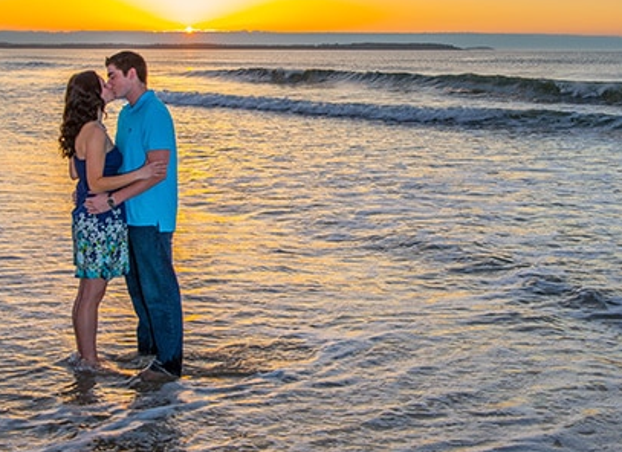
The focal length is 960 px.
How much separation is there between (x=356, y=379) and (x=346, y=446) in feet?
3.23

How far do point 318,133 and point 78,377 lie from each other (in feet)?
59.9

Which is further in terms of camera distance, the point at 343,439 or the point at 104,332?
the point at 104,332

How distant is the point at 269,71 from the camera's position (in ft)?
185

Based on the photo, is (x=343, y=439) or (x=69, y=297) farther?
(x=69, y=297)

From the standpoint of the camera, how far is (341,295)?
765cm

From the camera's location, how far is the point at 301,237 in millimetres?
10027

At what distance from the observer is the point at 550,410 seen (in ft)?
17.1

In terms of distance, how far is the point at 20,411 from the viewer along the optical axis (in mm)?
5150

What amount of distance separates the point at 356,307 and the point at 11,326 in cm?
249

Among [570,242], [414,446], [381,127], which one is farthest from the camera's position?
[381,127]

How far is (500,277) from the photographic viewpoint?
8.20m

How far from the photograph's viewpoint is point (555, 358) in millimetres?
6082

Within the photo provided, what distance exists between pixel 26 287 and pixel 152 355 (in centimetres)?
221

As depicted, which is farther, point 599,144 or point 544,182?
point 599,144

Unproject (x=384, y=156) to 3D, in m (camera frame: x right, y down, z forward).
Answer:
(1.40, -1.32, 18.18)

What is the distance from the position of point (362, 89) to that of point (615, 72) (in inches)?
681

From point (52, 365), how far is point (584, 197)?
27.9ft

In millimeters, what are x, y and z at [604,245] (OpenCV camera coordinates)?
(2887, 188, 9359)

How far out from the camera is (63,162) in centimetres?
1693

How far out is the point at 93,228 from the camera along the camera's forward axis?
18.6ft

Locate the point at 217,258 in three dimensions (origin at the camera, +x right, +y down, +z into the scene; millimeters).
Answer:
(-867, 306, 9000)

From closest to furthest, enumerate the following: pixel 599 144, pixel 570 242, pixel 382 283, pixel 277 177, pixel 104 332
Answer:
pixel 104 332
pixel 382 283
pixel 570 242
pixel 277 177
pixel 599 144
